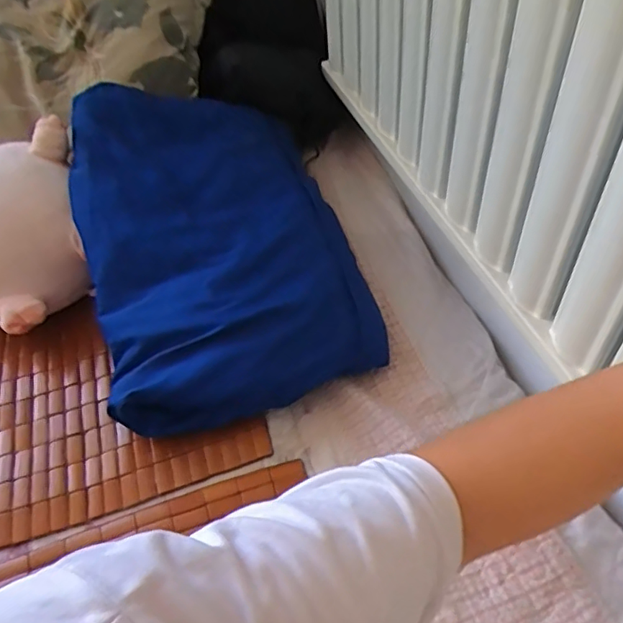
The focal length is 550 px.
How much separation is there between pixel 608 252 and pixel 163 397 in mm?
524

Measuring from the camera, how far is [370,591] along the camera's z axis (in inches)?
9.87

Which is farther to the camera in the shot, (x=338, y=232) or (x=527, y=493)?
(x=338, y=232)

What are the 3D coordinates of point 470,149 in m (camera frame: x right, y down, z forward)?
(0.198, -0.203, 0.691)

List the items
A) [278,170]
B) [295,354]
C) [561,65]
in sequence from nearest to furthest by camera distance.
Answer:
1. [561,65]
2. [295,354]
3. [278,170]

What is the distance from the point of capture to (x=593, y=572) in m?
0.599

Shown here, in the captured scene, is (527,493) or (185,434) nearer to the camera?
(527,493)

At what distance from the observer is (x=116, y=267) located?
2.709 feet

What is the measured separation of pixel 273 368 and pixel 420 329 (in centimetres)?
25.2

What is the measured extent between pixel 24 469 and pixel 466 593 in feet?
1.943

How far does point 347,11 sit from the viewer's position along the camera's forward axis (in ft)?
3.069

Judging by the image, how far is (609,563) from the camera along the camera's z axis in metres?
0.608

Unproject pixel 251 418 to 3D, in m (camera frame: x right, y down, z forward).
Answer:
(-0.081, 0.144, 0.748)

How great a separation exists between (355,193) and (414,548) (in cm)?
88.7

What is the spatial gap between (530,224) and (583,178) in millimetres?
107

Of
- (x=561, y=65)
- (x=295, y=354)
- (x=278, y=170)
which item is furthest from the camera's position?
(x=278, y=170)

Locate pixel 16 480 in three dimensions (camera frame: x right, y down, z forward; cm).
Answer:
(-39.5, 22.7, 74.0)

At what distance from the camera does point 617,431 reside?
0.978ft

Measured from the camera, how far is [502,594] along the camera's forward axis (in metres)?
0.592

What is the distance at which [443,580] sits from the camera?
29.3cm

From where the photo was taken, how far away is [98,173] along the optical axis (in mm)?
842

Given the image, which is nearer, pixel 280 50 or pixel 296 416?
pixel 296 416

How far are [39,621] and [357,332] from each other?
23.30 inches
